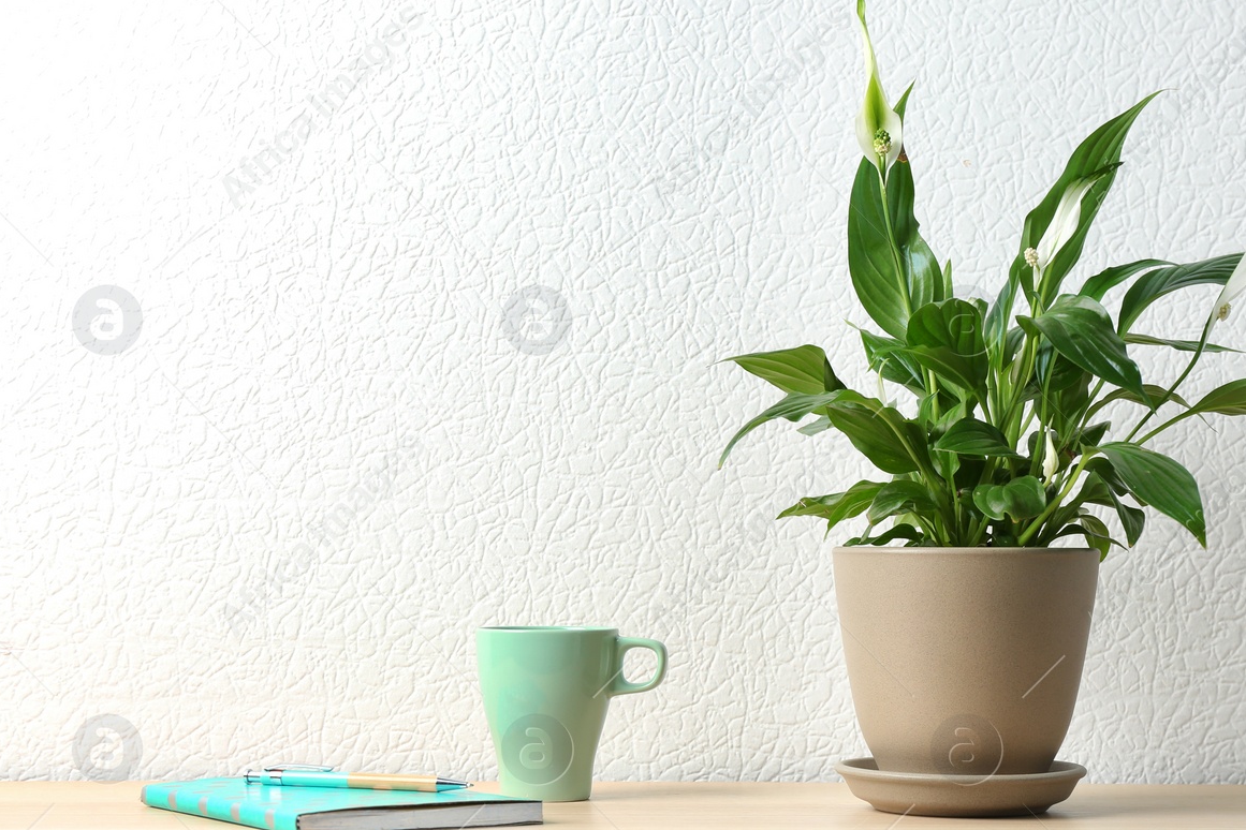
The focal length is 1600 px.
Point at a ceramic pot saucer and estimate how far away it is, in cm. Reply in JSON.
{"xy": [958, 790], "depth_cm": 94.2}
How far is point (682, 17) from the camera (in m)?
1.21
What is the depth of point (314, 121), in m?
1.19
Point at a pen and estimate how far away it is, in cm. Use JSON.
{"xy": [353, 779], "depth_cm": 96.7}
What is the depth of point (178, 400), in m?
1.17
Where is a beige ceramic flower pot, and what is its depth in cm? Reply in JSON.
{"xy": [966, 653], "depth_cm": 95.3}
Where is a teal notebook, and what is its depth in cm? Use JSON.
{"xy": [337, 806], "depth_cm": 87.1}
